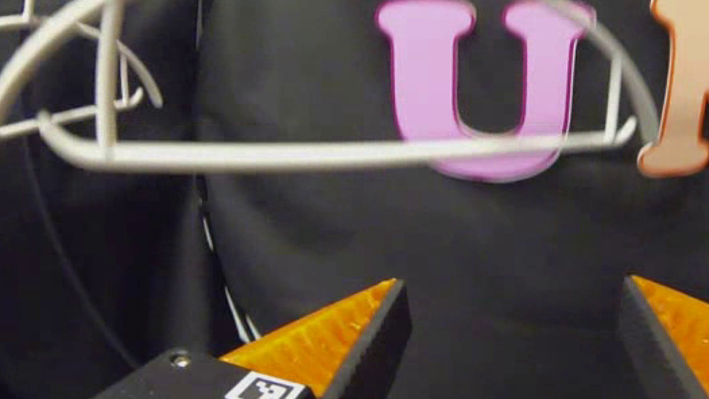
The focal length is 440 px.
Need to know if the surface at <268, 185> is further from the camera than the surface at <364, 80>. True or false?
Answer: true
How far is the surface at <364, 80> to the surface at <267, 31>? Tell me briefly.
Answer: The estimated distance from the surface at <267, 31> to the surface at <364, 80> is 16.2 cm.
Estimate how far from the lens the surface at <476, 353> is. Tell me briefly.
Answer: The surface at <476, 353> is at a depth of 68.3 cm.
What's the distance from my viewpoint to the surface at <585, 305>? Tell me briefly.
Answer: The surface at <585, 305> is at a depth of 58.5 cm.
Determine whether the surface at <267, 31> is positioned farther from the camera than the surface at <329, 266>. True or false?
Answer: false
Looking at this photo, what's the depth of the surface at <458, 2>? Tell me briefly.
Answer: The distance from the camera to the surface at <458, 2> is 44.0 cm.
